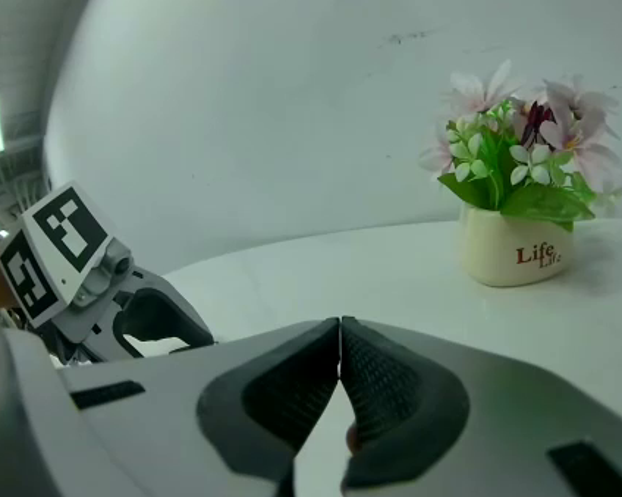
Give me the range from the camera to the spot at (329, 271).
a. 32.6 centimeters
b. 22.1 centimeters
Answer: a
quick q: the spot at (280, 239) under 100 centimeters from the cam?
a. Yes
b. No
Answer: a
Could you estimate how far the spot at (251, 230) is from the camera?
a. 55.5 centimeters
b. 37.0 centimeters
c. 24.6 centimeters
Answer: a
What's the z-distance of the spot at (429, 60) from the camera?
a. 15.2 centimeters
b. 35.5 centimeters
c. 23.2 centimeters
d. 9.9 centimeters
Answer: c
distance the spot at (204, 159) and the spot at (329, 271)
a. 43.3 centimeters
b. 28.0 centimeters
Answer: a
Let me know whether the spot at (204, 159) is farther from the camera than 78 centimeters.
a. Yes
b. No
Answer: b
